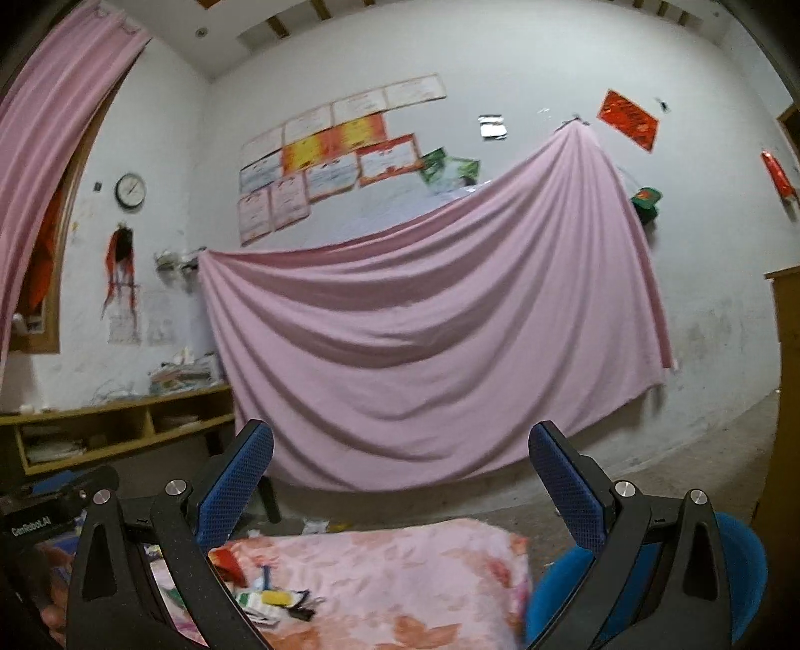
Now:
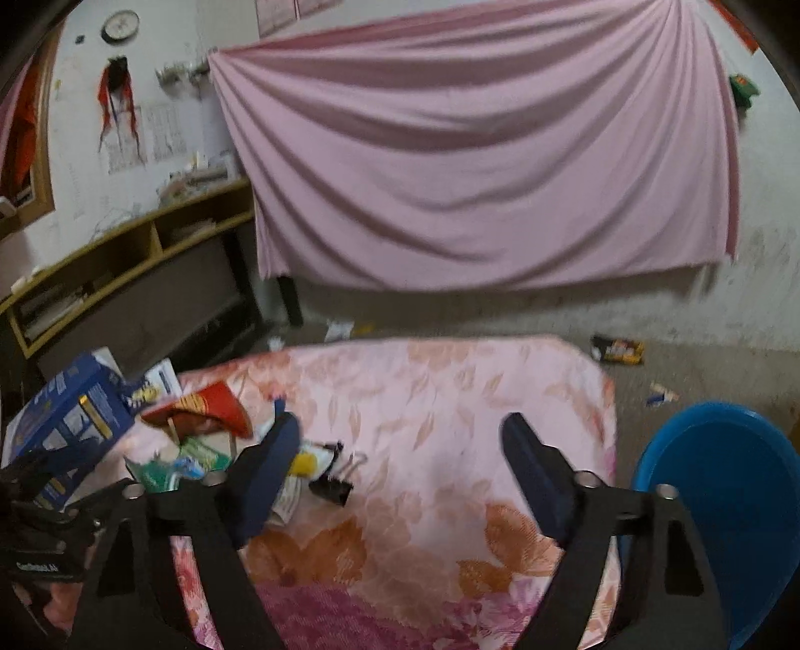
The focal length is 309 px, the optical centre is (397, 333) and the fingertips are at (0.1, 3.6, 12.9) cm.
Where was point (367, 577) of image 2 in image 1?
out of view
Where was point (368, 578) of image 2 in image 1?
out of view
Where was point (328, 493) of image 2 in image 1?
[299, 615]
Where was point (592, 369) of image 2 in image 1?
[501, 533]
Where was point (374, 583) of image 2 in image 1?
out of view
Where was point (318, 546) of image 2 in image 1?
[292, 639]
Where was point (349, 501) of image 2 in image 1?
[312, 619]
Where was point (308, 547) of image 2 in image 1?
[286, 639]
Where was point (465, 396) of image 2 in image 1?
[389, 563]
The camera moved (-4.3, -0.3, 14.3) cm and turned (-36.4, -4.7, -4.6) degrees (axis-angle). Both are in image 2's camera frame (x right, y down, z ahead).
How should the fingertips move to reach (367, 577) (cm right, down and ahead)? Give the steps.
In image 1: out of view, so can't triangulate
Estimated depth: about 11.6 cm
Right of the camera: about -1.5 cm
Down from the camera: about 12.0 cm
Offset = (right, down, depth) - fingertips = (-1.5, 12.0, 11.6) - (0.1, 3.6, 12.9) = (-1.6, 8.4, -1.3) cm
Is that point where the fingertips would close? no
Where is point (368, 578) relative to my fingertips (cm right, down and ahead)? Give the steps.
In image 1: out of view, so can't triangulate
Estimated depth: about 11.5 cm
Right of the camera: about -1.4 cm
Down from the camera: about 12.0 cm
Offset = (right, down, depth) - fingertips = (-1.4, 12.0, 11.5) - (0.1, 3.6, 12.9) = (-1.5, 8.4, -1.4) cm
Is that point where the fingertips would close? no
